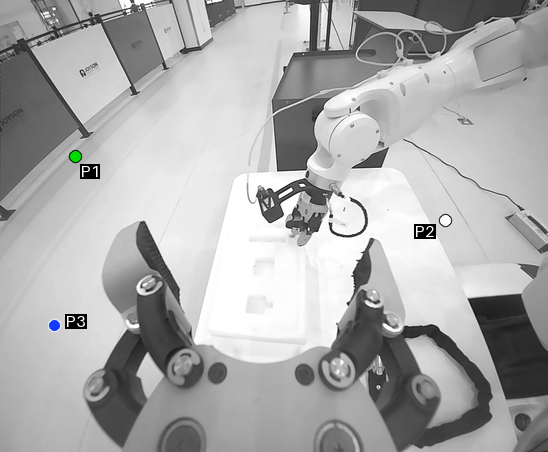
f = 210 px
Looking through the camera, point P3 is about 4ft away.
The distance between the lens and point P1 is 8ft.
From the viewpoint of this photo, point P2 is 4ft away.
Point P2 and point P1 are 12ft apart.
